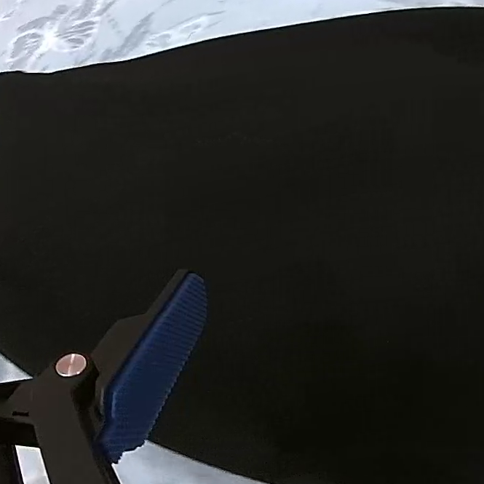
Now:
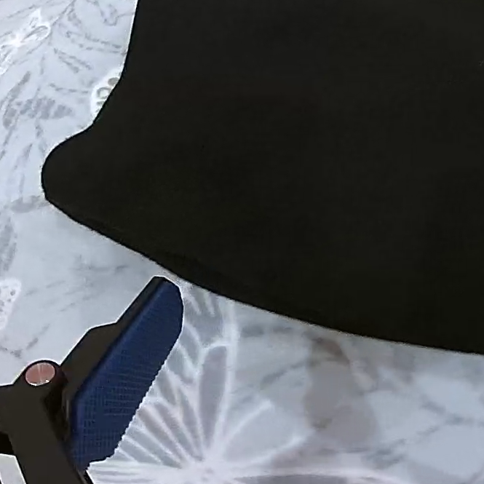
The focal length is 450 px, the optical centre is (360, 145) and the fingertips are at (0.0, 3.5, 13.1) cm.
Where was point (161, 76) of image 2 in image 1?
[4, 170]
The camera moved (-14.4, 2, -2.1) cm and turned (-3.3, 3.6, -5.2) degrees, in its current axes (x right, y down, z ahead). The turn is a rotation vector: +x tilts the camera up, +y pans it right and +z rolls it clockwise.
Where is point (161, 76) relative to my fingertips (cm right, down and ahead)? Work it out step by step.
Same point in image 1: (4, 170)
Lens distortion: too large to triangulate
Depth: about 22.4 cm
Right of the camera: about -10.8 cm
Down from the camera: about -3.7 cm
From the fingertips = (right, down, depth) - fingertips = (-10.8, -3.7, 22.4) - (0.0, 3.5, 13.1) = (-10.8, -7.2, 9.3) cm
Is that point where the fingertips would close? no
